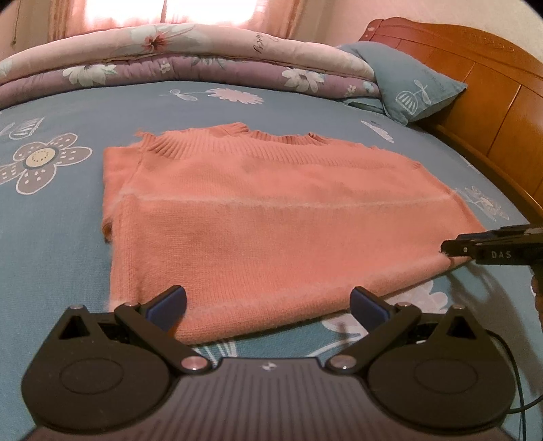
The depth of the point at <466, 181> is 55.6 cm.
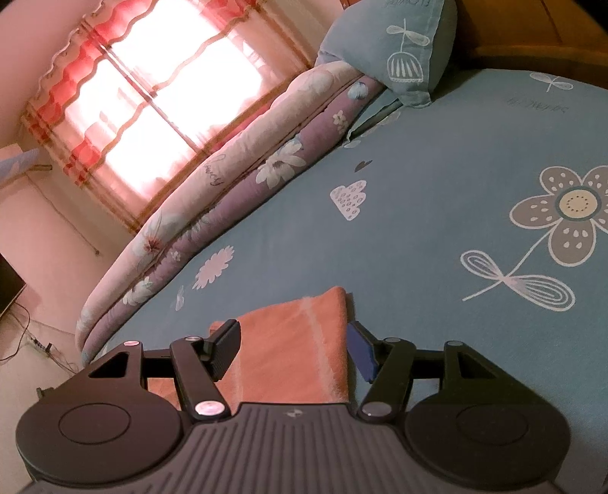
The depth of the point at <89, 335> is 107.8 cm.
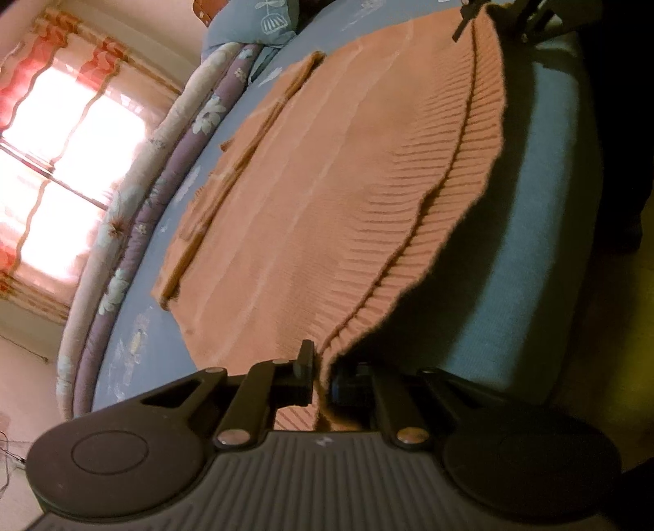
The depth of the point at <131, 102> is 178.8 cm.
